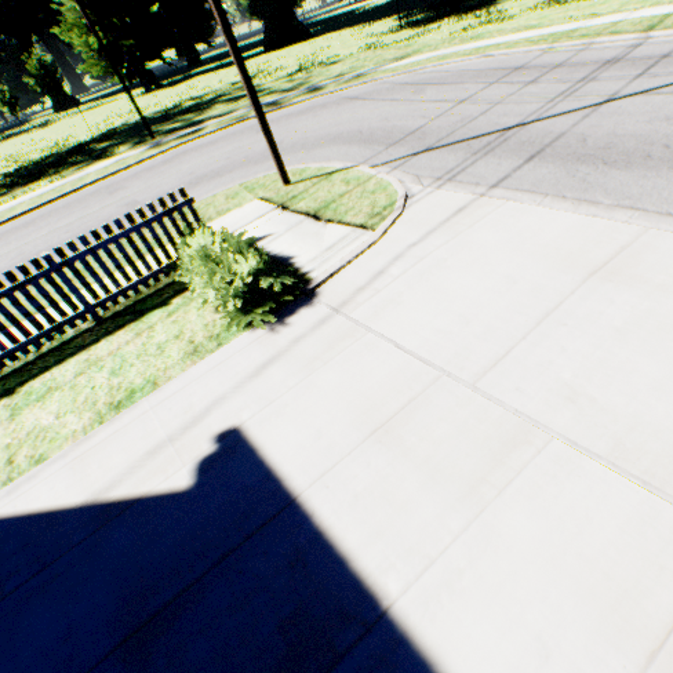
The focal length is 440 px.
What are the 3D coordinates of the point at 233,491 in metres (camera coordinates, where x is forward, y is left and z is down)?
(4.10, 0.93, 1.44)

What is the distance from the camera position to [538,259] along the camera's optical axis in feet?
17.3

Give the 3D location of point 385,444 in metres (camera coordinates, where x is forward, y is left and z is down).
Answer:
(3.94, -0.46, 0.99)

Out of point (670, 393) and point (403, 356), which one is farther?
point (403, 356)

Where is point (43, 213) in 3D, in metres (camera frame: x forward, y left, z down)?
(16.66, 10.10, -4.23)

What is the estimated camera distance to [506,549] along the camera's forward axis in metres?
2.89

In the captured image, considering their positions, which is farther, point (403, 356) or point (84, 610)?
point (403, 356)

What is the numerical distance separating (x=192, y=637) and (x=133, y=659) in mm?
452

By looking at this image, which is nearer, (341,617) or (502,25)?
(341,617)

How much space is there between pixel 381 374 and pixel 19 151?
43790 millimetres

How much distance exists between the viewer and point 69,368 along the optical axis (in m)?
7.00

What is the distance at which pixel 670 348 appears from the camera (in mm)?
3658

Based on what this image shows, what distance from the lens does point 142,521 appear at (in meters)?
4.18

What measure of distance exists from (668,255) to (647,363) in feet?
5.77

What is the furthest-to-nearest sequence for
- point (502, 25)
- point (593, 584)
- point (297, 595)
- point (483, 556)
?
point (502, 25) > point (297, 595) > point (483, 556) > point (593, 584)

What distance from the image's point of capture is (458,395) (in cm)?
411

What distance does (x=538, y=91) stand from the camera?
1069cm

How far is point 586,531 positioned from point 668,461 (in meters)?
0.84

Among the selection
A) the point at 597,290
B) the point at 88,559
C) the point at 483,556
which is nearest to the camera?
the point at 483,556

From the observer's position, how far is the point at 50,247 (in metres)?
12.7

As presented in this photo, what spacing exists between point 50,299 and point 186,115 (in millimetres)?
22406

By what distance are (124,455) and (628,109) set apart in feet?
33.4

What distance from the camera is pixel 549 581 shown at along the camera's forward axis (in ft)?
8.71
